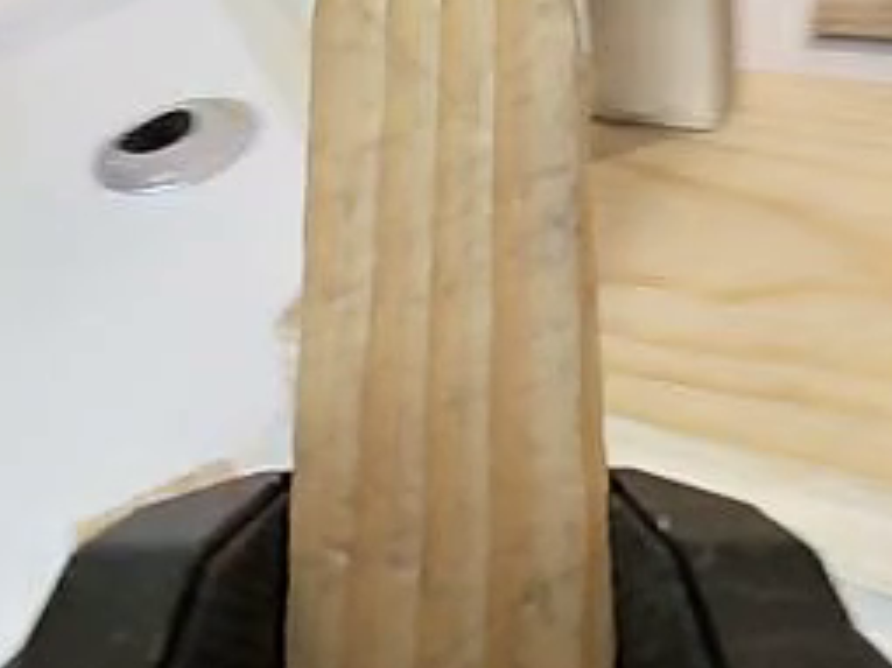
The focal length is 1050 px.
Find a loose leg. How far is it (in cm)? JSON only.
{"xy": [446, 215], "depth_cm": 10.1}
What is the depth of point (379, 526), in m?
0.090
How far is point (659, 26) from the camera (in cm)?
26.2
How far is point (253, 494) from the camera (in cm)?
9.0
